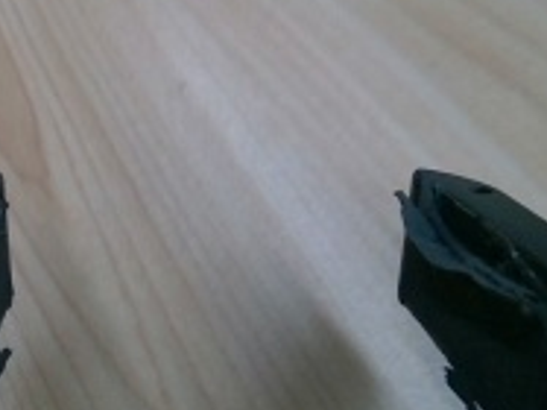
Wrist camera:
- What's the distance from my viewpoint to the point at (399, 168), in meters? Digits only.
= 0.141
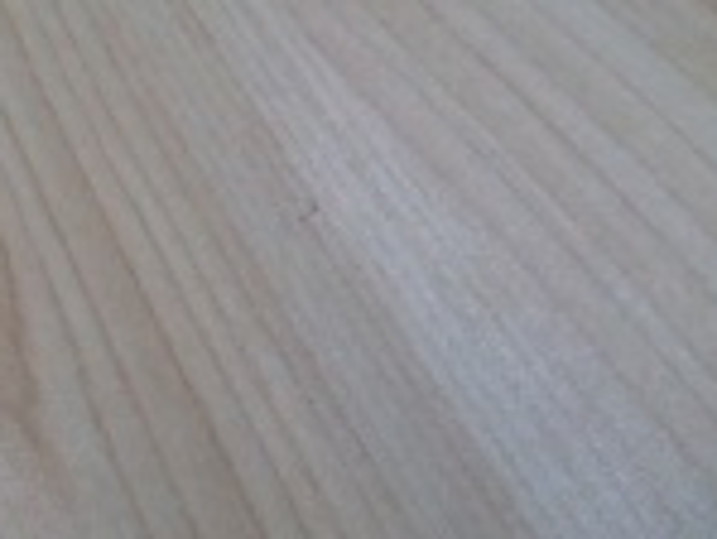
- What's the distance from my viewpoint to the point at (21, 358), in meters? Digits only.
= 0.106
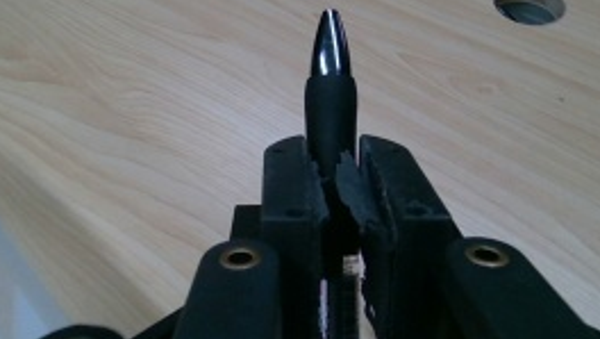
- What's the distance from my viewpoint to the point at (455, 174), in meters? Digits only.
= 0.281
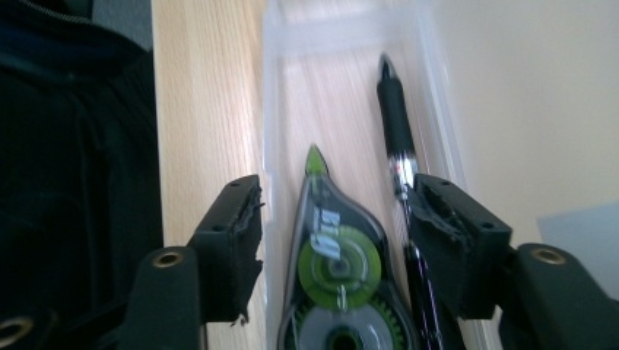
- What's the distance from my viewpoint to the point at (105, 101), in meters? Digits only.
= 0.254
